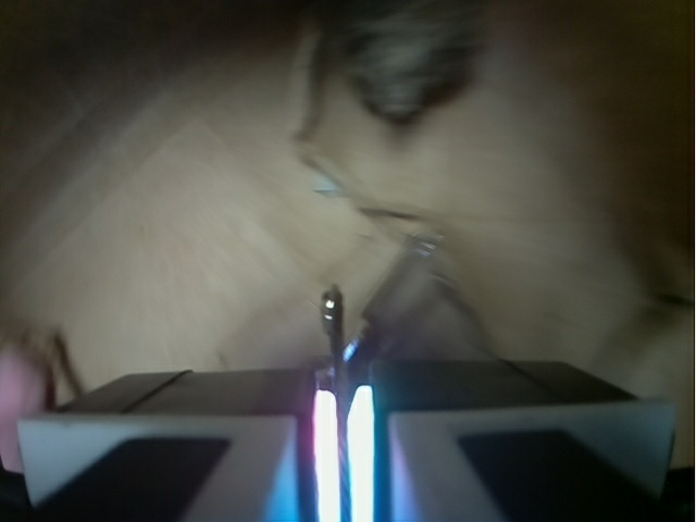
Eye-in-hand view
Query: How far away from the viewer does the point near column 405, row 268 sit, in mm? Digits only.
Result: 110
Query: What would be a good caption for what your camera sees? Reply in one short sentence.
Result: A blurry view past two gripper jaws shows shiny metallic items on a pale tan surface.
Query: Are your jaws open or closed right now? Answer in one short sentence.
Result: My jaws are nearly closed, with only a narrow gap between them.
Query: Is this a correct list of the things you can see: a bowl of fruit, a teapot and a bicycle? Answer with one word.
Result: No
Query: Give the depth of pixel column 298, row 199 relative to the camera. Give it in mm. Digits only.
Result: 110
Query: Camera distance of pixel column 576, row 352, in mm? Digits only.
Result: 109
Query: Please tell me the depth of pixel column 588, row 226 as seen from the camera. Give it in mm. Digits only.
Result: 110
